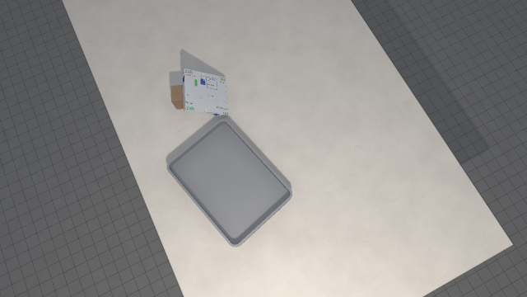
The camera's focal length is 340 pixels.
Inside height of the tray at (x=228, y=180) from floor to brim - 21mm
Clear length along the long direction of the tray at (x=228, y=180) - 250mm
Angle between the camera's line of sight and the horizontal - 75 deg
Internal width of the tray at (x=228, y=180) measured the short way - 179mm
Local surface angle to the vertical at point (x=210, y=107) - 55 deg
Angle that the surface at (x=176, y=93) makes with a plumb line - 90 deg
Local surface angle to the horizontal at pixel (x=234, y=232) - 0 deg
